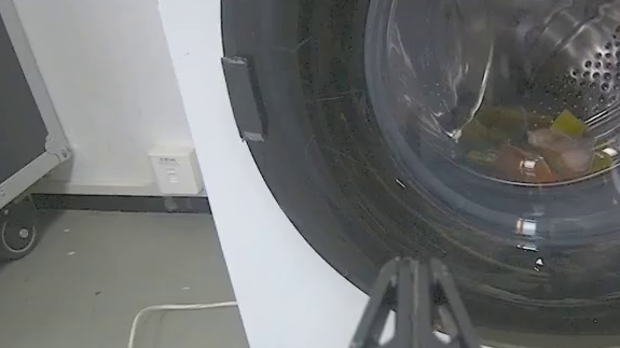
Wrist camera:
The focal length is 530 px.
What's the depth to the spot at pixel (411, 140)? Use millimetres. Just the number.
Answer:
448
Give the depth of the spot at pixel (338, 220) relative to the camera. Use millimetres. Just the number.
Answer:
442
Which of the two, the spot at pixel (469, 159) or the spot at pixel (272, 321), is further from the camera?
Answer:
spot at pixel (272, 321)
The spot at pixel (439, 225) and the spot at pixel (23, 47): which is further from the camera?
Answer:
spot at pixel (23, 47)
